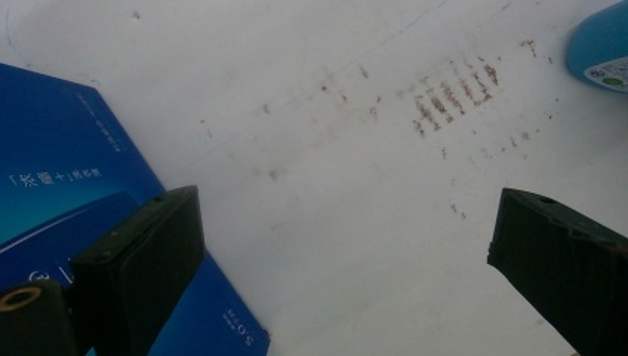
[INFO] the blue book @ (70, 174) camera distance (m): 0.17
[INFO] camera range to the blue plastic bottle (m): 0.21
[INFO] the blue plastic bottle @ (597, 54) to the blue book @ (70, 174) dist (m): 0.33
